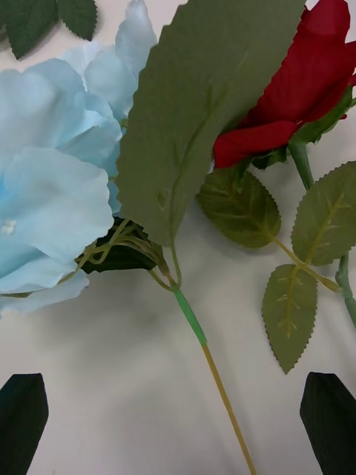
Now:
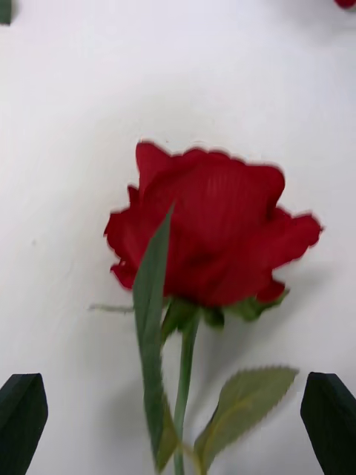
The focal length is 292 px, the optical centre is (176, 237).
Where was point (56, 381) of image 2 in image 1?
[95, 426]
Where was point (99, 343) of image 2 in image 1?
[139, 397]
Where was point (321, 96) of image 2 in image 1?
out of view
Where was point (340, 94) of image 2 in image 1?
out of view
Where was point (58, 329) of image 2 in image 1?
[103, 376]
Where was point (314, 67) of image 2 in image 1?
out of view
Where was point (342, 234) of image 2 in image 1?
out of view
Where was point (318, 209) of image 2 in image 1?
out of view
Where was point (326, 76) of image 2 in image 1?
out of view
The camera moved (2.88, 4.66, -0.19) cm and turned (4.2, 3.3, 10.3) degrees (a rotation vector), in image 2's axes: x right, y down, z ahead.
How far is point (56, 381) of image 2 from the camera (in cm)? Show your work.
Same point in image 1: (95, 426)
Lens distortion: small
Corrected for the turn = (95, 426) rotated by (-4.2, -3.3, -10.3) degrees = (112, 475)
Parallax in y = 475 - 381 = 94 px
Pixels from centre = 475 - 237 = 238 px
Depth = (focal length × move down - pixels from centre × move ahead) / parallax = (292 × 4.66 - 238 × (-0.19)) / 94 = (1360.72 - (-45.22)) / 94 = 1405.94 / 94 = 15.0 cm
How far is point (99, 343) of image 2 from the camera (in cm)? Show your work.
Same point in image 1: (139, 397)
Lens distortion: small
Corrected for the turn = (139, 397) rotated by (-4.2, -3.3, -10.3) degrees = (153, 433)
Parallax in y = 433 - 343 = 90 px
Pixels from centre = 433 - 237 = 196 px
Depth = (focal length × move down - pixels from centre × move ahead) / parallax = (292 × 4.66 - 196 × (-0.19)) / 90 = (1360.72 - (-37.24)) / 90 = 1397.96 / 90 = 15.5 cm
